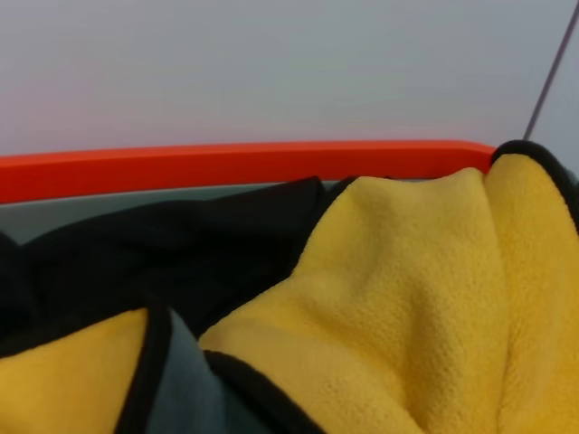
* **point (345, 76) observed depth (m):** 0.334
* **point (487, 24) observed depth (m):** 0.330
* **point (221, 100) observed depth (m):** 0.325
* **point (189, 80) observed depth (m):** 0.314
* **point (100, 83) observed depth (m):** 0.307
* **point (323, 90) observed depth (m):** 0.337
